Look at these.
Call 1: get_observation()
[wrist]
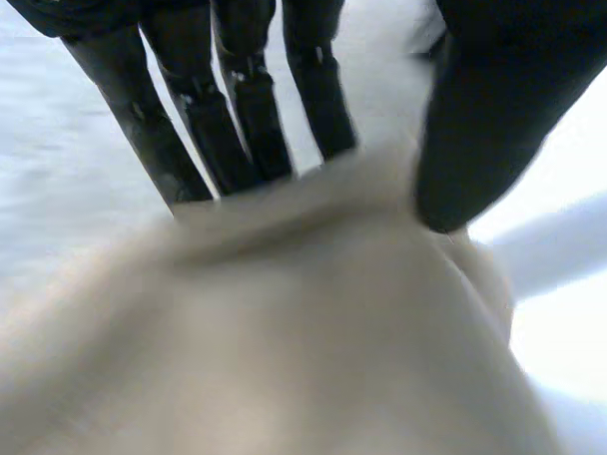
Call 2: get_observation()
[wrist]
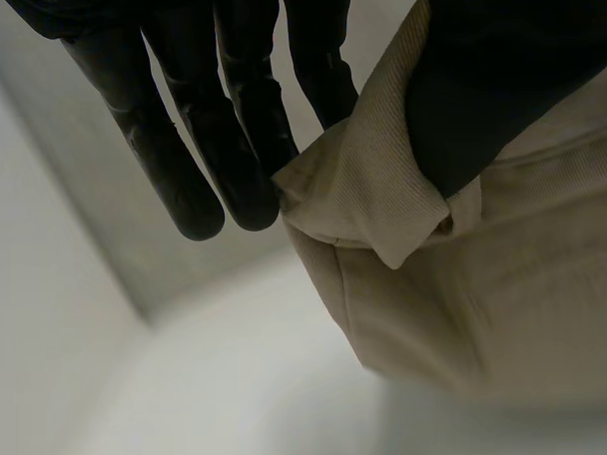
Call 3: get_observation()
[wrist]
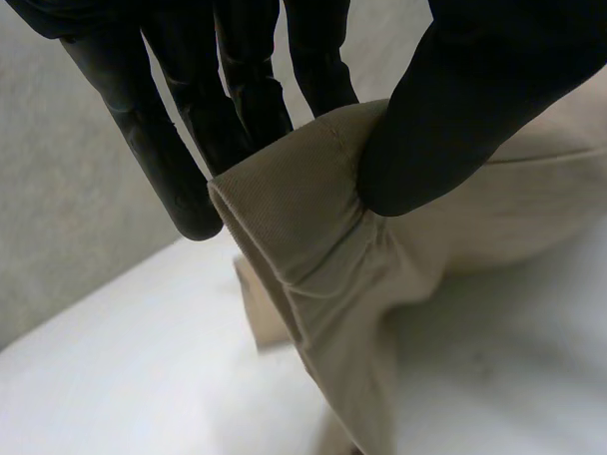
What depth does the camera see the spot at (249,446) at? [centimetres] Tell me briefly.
Maybe 32.8 cm.

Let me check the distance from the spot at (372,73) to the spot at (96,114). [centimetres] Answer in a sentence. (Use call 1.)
I get 69.3 cm.

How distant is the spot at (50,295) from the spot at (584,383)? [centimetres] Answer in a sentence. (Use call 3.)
My estimate is 83.8 cm.

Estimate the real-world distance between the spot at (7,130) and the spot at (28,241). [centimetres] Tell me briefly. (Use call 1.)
About 22.5 cm.

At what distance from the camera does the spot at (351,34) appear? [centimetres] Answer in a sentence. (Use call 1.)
It's roughly 110.0 cm from the lens.

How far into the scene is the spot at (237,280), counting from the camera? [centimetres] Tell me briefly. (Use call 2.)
67.2 cm from the camera.

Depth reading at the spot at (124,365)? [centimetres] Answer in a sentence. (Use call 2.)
That's 54.7 cm.

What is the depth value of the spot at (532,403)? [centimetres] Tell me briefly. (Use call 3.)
Estimated at 27.1 cm.

